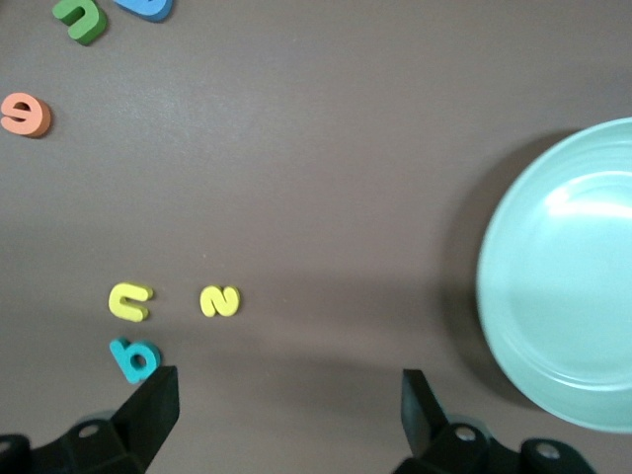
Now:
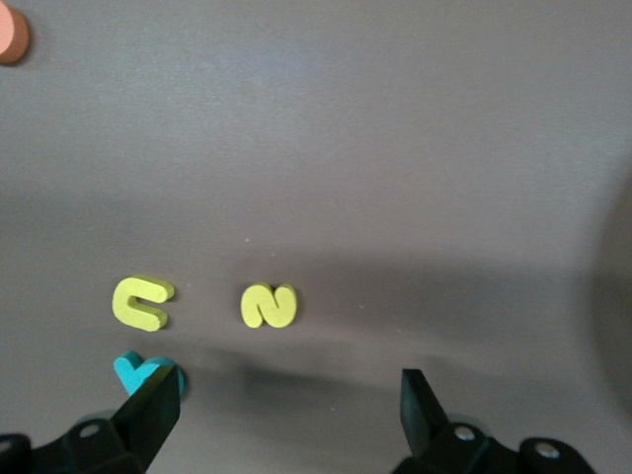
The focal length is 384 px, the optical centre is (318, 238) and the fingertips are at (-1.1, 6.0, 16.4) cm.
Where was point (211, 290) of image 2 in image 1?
[179, 291]
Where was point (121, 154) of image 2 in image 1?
[115, 197]
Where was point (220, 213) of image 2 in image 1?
[185, 237]
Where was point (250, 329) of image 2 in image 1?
[207, 317]
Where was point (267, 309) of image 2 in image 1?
[218, 303]
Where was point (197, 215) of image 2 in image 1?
[169, 239]
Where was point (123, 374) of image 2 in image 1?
[116, 354]
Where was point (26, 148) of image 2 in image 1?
[46, 194]
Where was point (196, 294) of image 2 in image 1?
[168, 294]
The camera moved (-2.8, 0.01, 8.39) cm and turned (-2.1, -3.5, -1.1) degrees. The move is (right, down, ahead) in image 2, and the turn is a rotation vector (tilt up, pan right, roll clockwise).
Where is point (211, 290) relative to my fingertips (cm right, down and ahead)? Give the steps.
Match in image 1: (179, 291)
Lens distortion: small
Corrected for the turn = (179, 291) rotated by (2.1, 3.5, 1.1) degrees = (205, 273)
Parallax in y = 273 - 290 = -17 px
Pixels from centre = 273 - 238 = 35 px
Depth = (focal length * move down - pixels from centre * move ahead) / parallax = (384 * 0.01 - 35 * 8.39) / (-17) = (3.84 - 293.65) / (-17) = -289.81 / (-17) = 17.0 cm
Right of the camera = (x - centre x) * depth / focal length = (211 - 318) * 17.0 / 384 = -4.7 cm
Down from the camera = (y - centre y) * depth / focal length = (290 - 238) * 17.0 / 384 = 2.3 cm
Offset = (right, down, depth) - fingertips = (-4.7, 2.3, 17.0) - (-1.1, 6.0, 16.4) = (-3.6, -3.7, 0.6) cm
Between the fingers? no
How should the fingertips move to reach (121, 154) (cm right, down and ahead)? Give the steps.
Match in image 1: (115, 197)
Lens distortion: small
Corrected for the turn = (115, 197) rotated by (2.1, 3.5, 1.1) degrees = (144, 181)
Parallax in y = 181 - 154 = 27 px
Pixels from centre = 181 - 238 = -57 px
Depth = (focal length * move down - pixels from centre * move ahead) / parallax = (384 * 0.01 - (-57) * 8.39) / 27 = (3.84 - (-478.23)) / 27 = 482.07 / 27 = 17.9 cm
Right of the camera = (x - centre x) * depth / focal length = (121 - 318) * 17.9 / 384 = -9.2 cm
Down from the camera = (y - centre y) * depth / focal length = (154 - 238) * 17.9 / 384 = -3.9 cm
Offset = (right, down, depth) - fingertips = (-9.2, -3.9, 17.9) - (-1.1, 6.0, 16.4) = (-8.1, -9.9, 1.5) cm
Between the fingers? no
